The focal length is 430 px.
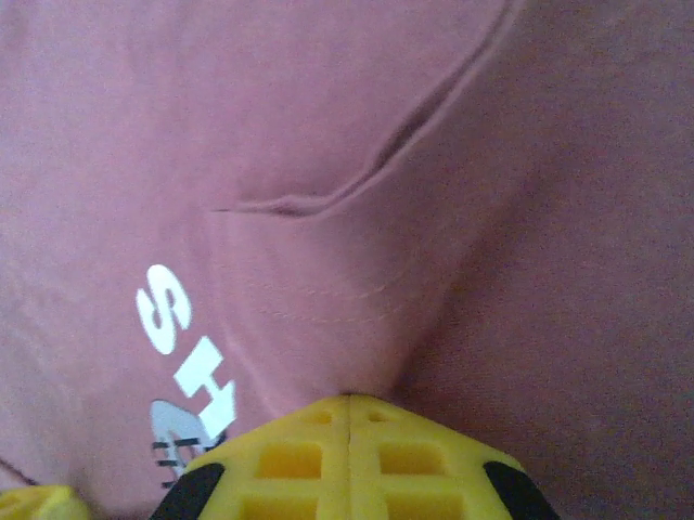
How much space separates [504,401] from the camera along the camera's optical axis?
0.285 ft

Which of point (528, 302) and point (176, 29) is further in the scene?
point (176, 29)

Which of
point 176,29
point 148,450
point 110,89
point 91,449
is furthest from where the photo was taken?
point 91,449

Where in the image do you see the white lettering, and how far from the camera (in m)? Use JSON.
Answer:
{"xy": [200, 366], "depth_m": 0.150}

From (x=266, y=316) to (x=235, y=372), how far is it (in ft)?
0.101

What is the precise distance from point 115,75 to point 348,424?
0.143 meters

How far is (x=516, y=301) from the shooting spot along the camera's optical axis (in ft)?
0.267

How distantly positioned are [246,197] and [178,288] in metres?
0.051

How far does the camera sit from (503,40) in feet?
0.242

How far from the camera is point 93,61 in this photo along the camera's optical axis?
152 millimetres

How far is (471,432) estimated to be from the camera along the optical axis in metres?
0.092

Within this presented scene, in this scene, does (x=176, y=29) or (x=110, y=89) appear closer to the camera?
(x=176, y=29)

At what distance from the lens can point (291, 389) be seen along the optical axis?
0.386 ft

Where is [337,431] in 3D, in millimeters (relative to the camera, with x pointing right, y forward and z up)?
(-2, 73, -30)

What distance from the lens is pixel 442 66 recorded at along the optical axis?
81 millimetres

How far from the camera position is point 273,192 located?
0.371ft

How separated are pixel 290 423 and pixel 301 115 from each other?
70 mm

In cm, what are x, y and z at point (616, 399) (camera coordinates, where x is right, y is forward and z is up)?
(4.7, 7.4, -2.5)
